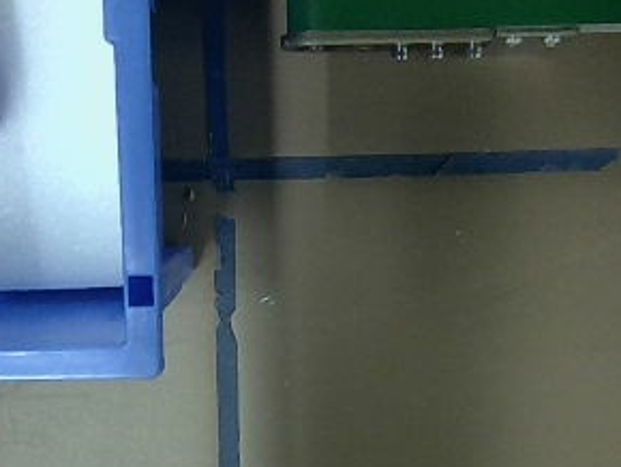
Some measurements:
How far apart are the spot at (86, 108) and the spot at (213, 328) in real space, point to point? Report lengths in metres. Approximately 0.118m.
From where the camera stands, is the spot at (138, 146) or the spot at (172, 393) closer? The spot at (138, 146).
depth of the spot at (65, 281)
Report lengths in metres. Approximately 0.427m.
Report the depth value at the spot at (213, 328). Report lengths in metres. Approximately 0.469m.
What distance is there between the spot at (11, 46) and the spot at (138, 146)? Report lengths in metres. Approximately 0.124m.
Could you estimate how far the spot at (215, 298) is from the camera? Report lengths in metres. Approximately 0.468m.
What's the depth to the spot at (11, 46)? Report lengths in metres. Approximately 0.422m.
